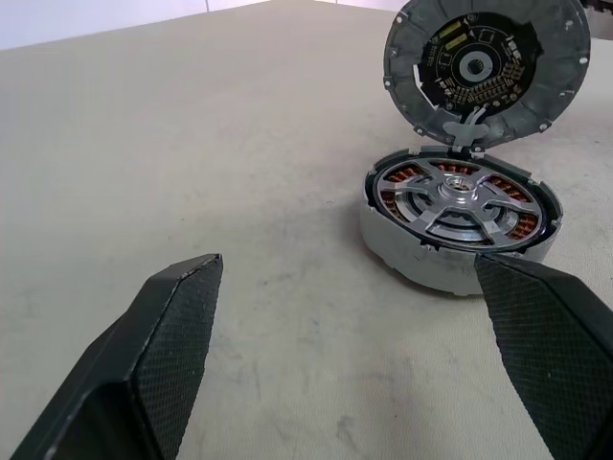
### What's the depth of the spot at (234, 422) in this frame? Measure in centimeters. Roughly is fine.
12

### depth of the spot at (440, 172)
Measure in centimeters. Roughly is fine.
19

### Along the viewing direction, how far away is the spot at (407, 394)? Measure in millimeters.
130

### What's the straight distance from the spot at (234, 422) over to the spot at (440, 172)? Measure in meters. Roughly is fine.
0.15

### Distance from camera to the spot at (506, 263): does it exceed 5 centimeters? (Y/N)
Y

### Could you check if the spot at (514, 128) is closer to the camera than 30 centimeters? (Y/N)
Y

